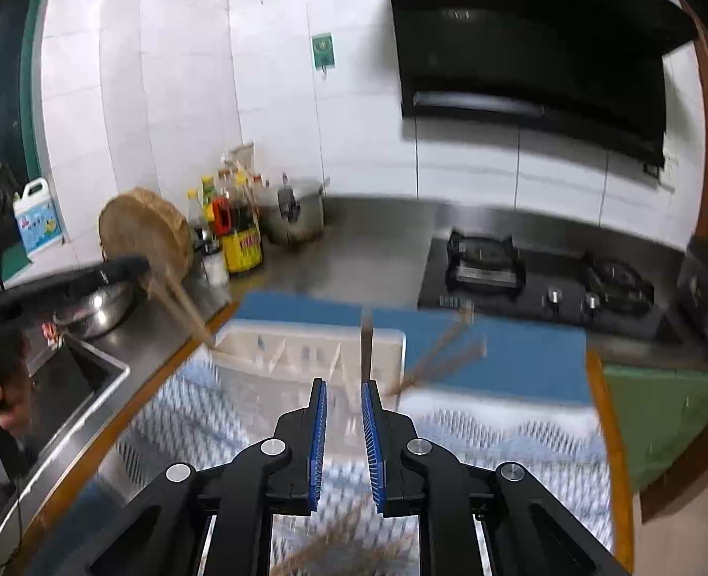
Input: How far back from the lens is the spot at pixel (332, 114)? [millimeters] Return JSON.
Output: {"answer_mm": 920}
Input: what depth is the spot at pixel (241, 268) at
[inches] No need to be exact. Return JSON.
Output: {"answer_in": 32}
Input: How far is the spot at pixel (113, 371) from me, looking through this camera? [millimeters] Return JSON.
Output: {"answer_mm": 481}
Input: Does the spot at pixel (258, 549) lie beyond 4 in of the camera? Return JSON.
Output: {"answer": false}
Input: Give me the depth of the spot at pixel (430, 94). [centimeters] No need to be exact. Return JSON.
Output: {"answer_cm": 76}
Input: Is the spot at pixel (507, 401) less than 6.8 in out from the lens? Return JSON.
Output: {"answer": false}
